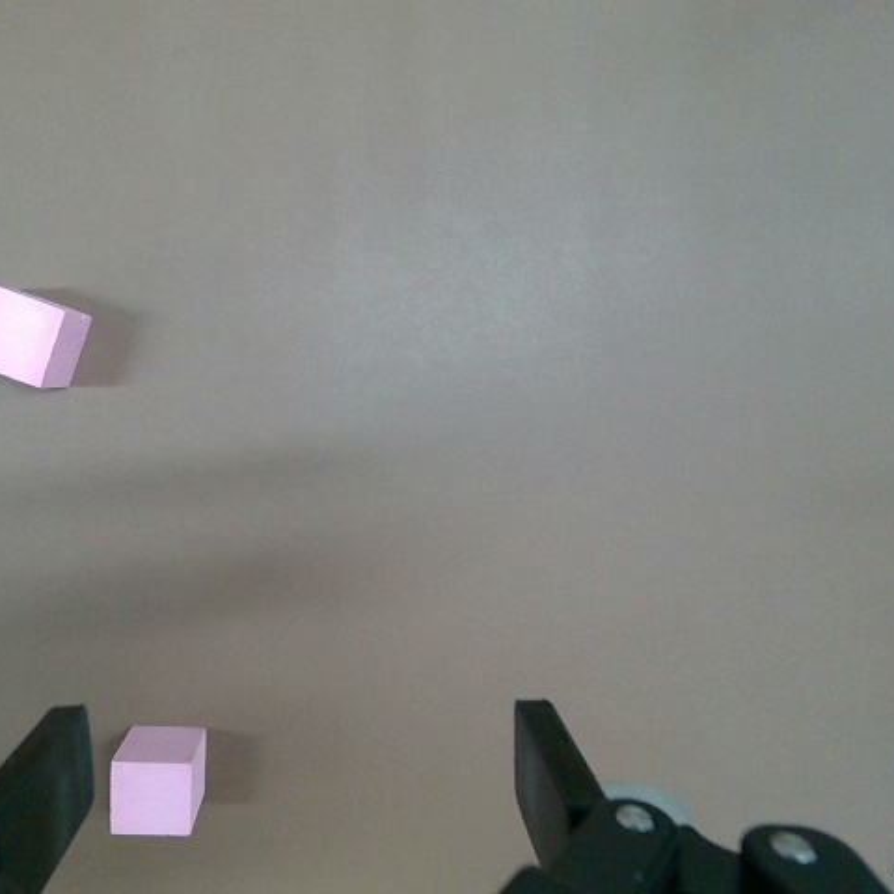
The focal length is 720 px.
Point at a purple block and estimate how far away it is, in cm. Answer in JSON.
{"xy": [155, 781], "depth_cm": 54.5}
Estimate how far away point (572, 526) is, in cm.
58.9
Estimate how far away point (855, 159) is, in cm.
55.7
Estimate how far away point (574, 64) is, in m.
0.550
